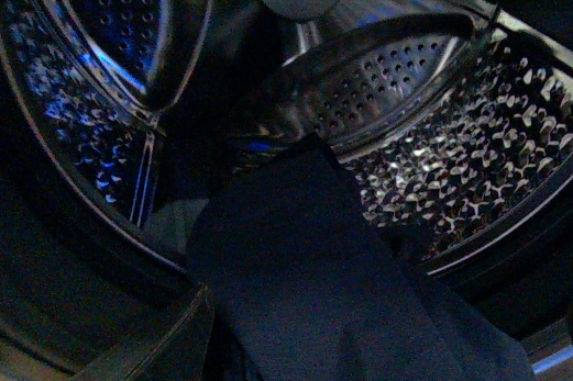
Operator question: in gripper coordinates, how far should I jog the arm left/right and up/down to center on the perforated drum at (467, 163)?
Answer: 0.130 m to the right; 0.125 m down.
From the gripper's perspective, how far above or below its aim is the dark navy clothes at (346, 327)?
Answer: 0.114 m down.
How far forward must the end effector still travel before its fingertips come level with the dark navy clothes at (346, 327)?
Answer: Roughly 0.112 m.
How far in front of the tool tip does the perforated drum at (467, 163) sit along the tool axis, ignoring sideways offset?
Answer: Roughly 0.390 m.
